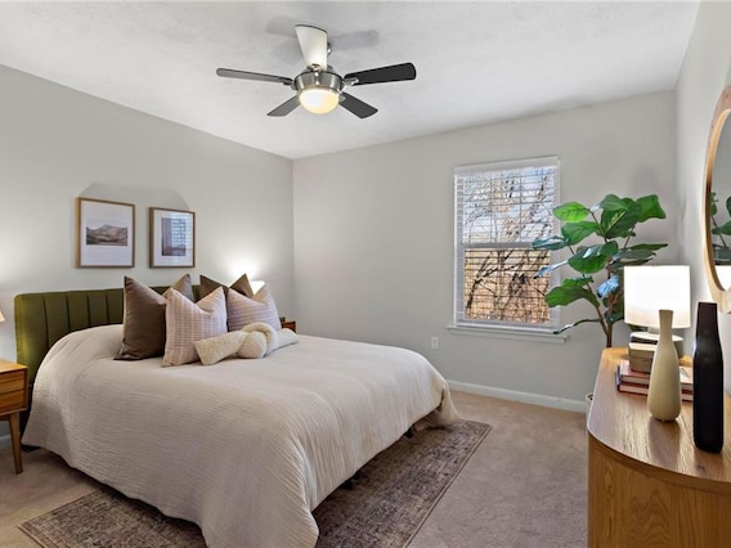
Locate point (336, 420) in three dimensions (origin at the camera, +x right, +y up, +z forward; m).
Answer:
(-0.14, -0.69, 1.98)

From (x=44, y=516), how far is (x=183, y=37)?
259 cm

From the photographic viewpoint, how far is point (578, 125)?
3419mm

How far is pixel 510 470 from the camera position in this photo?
2502 millimetres

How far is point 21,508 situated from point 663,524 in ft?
8.99

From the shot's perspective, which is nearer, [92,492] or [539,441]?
[92,492]

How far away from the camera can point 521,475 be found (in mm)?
2441

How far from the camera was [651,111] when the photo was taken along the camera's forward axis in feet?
10.3

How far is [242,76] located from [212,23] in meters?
0.32

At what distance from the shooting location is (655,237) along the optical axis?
311 cm

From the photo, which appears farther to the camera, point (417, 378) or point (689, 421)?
point (417, 378)

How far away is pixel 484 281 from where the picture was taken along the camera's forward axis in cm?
392

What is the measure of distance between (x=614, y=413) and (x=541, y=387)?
2.45 metres

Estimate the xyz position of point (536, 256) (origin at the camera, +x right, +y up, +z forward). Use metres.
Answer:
(1.50, 0.15, 3.67)

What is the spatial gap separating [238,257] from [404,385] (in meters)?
2.57

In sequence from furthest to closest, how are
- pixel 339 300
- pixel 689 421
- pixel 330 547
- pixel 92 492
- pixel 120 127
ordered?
pixel 339 300 → pixel 120 127 → pixel 92 492 → pixel 330 547 → pixel 689 421

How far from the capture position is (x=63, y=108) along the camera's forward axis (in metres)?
3.07

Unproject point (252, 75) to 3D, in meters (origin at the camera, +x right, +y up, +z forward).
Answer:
(-0.61, 1.08, 2.28)

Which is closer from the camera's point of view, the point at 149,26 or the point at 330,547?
the point at 330,547

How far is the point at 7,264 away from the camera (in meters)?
2.81

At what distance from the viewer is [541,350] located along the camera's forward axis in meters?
3.61

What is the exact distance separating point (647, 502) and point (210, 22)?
272 cm

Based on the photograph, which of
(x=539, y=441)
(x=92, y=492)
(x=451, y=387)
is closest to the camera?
(x=92, y=492)
